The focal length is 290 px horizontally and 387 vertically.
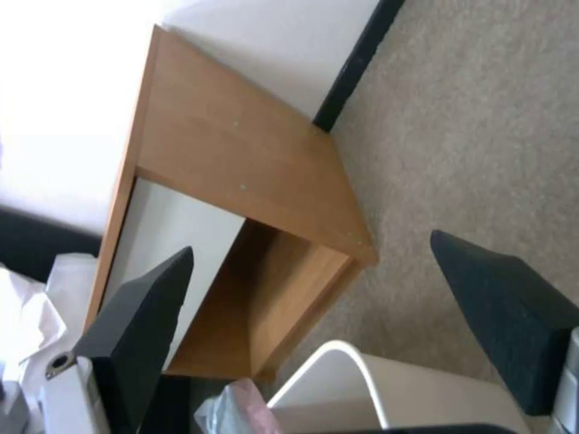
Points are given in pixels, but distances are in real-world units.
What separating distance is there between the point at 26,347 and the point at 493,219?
85.6cm

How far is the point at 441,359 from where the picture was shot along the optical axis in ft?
1.462

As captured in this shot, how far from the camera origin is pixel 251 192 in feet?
1.460

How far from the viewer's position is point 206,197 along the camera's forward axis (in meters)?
0.390

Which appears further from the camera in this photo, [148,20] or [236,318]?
[236,318]

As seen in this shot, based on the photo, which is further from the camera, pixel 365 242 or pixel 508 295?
pixel 365 242

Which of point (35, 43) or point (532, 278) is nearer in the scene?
point (532, 278)

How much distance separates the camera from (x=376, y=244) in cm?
58.7

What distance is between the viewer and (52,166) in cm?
67.4

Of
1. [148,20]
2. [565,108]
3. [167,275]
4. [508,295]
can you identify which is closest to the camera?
[508,295]

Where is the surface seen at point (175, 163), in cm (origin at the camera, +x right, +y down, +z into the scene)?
(-14.7, -5.5, 38.3)

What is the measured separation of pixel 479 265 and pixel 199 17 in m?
0.615

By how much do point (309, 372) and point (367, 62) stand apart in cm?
59.3

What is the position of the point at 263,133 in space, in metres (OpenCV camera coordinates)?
(-0.050, -0.124, 0.571)

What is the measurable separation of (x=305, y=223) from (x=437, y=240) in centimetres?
36.8

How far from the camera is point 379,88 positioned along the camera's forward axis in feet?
2.125

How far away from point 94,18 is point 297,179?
43.2 centimetres

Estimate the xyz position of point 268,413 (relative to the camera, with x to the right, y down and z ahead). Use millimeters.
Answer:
(-21, 147, 294)

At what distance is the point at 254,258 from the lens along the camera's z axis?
0.828m

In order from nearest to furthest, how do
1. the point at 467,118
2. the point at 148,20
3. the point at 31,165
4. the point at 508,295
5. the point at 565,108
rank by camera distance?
the point at 508,295
the point at 565,108
the point at 467,118
the point at 148,20
the point at 31,165

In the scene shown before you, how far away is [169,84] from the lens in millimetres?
472

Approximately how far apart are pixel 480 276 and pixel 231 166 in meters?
0.397

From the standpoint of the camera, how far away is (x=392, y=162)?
1.931 ft
